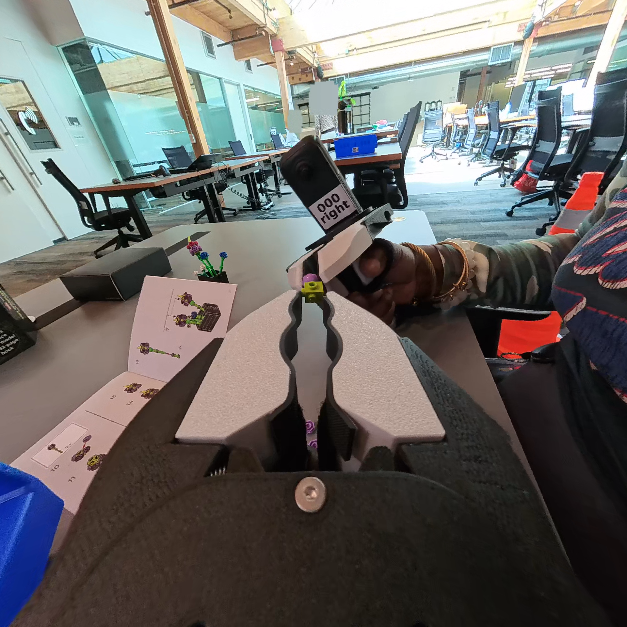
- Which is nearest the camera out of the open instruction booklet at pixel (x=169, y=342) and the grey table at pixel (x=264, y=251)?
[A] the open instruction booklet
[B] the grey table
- A
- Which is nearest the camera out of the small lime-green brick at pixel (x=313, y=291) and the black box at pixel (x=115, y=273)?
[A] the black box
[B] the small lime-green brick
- B
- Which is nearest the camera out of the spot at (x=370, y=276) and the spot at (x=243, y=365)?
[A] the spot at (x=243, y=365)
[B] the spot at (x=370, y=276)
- A
